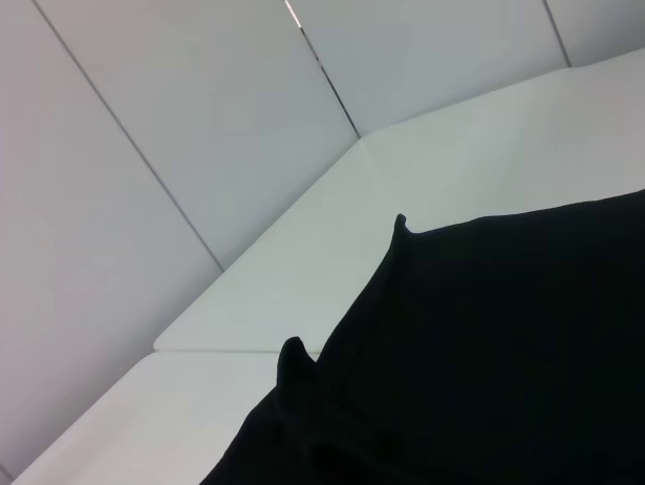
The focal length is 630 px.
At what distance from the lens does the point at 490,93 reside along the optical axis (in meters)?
1.015

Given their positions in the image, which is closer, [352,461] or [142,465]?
[352,461]

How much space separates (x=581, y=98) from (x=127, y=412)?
26.40 inches

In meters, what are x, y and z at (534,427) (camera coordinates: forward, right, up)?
(0.392, 0.130, -0.114)

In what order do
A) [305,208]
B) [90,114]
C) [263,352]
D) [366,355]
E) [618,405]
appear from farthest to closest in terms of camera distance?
1. [305,208]
2. [90,114]
3. [263,352]
4. [366,355]
5. [618,405]

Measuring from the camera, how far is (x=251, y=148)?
3.434ft

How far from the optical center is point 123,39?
0.910 m

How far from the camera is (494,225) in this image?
63.7 cm

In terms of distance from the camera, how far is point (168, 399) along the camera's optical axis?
0.702 metres

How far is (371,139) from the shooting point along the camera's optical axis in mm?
1168

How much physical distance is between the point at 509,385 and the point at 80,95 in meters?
0.695

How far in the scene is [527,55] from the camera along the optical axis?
94.8 centimetres

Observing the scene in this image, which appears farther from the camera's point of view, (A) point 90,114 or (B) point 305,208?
(B) point 305,208

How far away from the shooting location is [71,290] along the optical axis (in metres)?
0.858

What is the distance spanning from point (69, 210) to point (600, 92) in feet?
2.292

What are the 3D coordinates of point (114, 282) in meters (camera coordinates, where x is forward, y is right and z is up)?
(0.895, -0.290, -0.056)

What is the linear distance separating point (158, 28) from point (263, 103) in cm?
20.4

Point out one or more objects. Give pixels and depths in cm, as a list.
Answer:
- pale panelled wall [146, 148]: 92.8 cm
